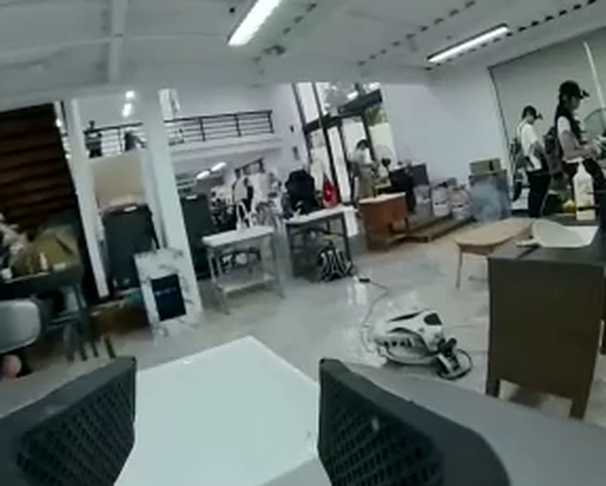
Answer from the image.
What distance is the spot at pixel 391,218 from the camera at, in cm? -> 494.5 centimetres.
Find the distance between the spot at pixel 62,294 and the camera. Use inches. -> 111.0 inches.
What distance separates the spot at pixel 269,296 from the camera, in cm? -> 368.0 centimetres.
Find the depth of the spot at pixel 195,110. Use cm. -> 533.9 centimetres.
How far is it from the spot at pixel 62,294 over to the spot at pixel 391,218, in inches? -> 179.6 inches.
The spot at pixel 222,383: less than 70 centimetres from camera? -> No.
